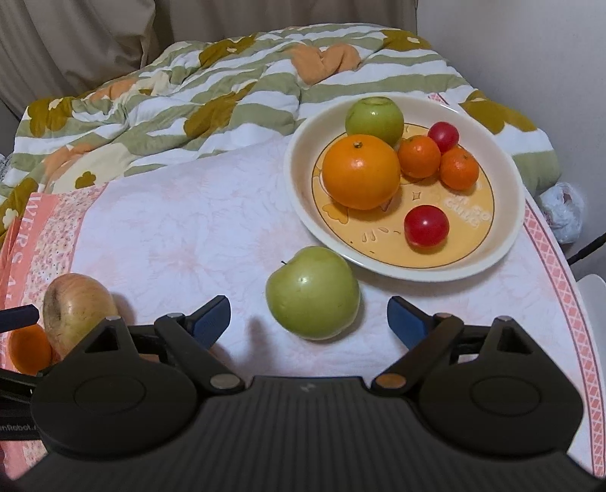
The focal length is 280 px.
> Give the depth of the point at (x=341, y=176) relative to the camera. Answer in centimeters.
19.1 centimeters.
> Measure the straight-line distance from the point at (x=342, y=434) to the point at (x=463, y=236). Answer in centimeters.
19.7 centimeters.
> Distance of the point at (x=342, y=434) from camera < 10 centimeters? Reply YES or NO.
YES.
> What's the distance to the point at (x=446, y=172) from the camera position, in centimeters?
21.0 centimeters.
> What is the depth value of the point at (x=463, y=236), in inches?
7.7 inches.
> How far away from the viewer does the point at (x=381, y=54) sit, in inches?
28.4 inches.
